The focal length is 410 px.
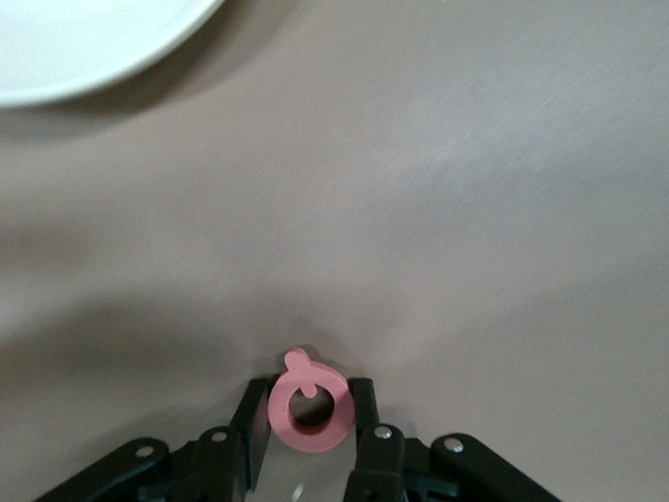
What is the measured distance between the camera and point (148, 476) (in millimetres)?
103

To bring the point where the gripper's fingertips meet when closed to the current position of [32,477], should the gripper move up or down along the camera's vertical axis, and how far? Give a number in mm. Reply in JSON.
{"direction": "down", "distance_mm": 30}

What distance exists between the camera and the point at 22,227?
6.26 inches

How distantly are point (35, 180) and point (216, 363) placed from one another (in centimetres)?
10.2

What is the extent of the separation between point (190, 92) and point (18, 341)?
12.0cm

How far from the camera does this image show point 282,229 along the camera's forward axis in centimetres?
15.9

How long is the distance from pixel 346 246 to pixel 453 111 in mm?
67

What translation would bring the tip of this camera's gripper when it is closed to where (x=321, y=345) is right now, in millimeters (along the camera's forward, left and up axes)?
(-5, -5, 23)

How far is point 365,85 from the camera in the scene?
158 millimetres

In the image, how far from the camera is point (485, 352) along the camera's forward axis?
158 mm

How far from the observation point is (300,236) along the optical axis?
159mm

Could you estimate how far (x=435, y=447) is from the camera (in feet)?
0.353

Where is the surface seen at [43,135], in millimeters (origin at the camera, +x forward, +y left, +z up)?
(159, 116, 47)

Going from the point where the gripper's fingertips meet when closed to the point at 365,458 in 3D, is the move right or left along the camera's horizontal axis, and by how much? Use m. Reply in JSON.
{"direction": "right", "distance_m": 0.018}

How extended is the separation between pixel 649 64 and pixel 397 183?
0.109m

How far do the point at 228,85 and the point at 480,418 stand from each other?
165 millimetres

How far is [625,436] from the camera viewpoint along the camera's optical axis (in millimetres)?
158

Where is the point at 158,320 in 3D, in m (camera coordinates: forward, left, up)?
(0.159, 0.070, -0.027)

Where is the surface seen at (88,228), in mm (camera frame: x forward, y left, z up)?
(159, 98, 10)

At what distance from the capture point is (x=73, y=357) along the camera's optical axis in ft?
0.523

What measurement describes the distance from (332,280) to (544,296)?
8.3 centimetres

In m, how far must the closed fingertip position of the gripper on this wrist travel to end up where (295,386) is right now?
0.020
